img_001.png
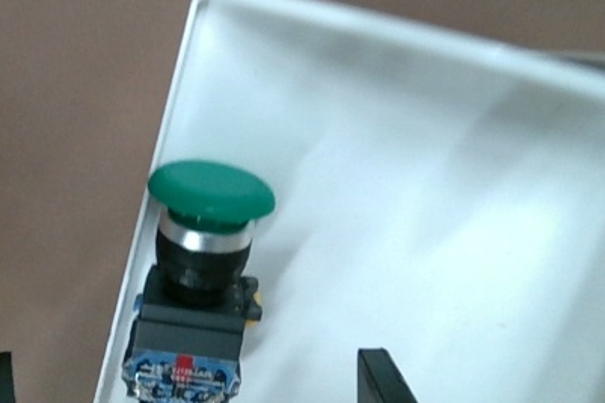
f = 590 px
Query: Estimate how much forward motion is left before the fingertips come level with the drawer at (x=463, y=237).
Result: About 0.05 m
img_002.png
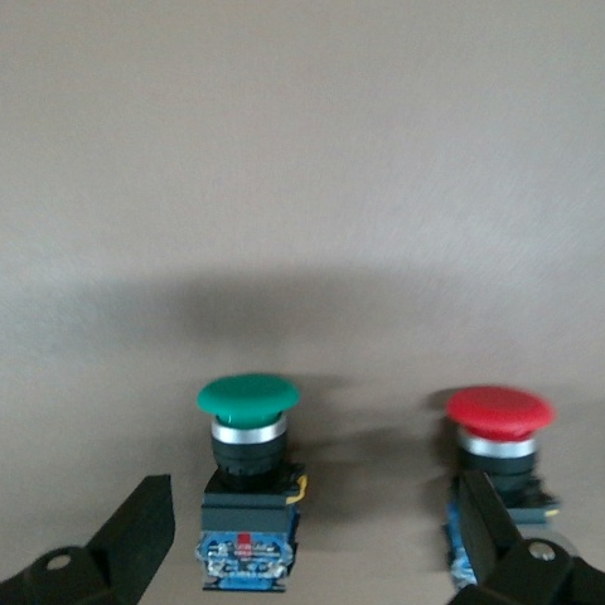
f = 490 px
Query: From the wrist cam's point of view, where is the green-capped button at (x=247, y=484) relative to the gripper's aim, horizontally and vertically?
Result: 0.03 m to the left and 0.01 m down
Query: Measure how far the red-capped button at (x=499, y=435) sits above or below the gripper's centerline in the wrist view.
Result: 0.01 m up
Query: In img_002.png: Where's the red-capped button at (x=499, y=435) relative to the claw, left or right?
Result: Right
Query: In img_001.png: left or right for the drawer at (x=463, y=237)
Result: Right
